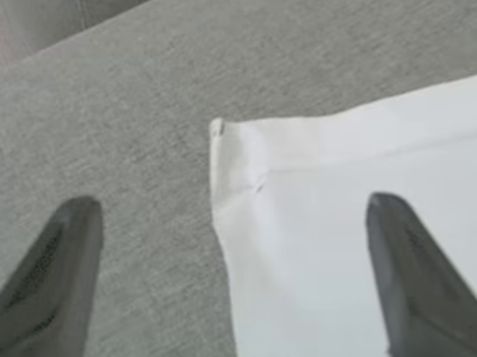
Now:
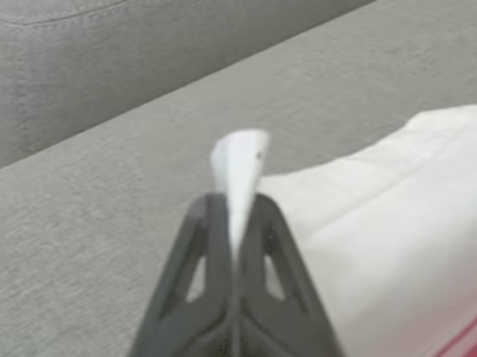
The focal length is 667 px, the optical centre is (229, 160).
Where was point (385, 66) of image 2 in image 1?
out of view
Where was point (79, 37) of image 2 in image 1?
out of view
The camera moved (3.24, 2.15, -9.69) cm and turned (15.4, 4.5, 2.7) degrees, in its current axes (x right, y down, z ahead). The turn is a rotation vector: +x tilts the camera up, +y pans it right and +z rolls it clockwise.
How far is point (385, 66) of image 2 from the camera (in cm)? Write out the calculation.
Match in image 1: out of view, so can't triangulate
Depth by eye ≈ 31.8 cm
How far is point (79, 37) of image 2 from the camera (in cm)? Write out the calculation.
Match in image 1: out of view, so can't triangulate
Depth by eye ≈ 44.2 cm
